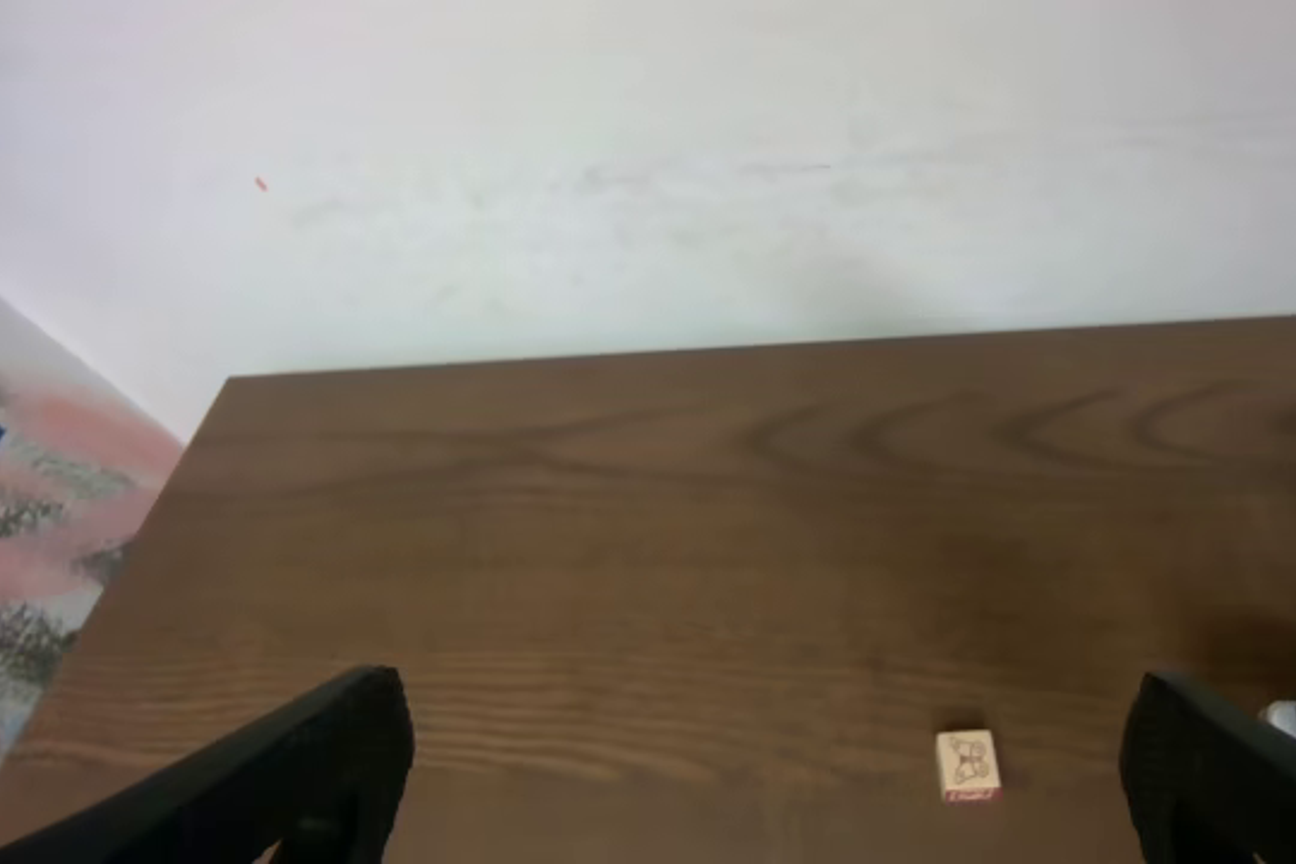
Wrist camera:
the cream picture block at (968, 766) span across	3 centimetres.
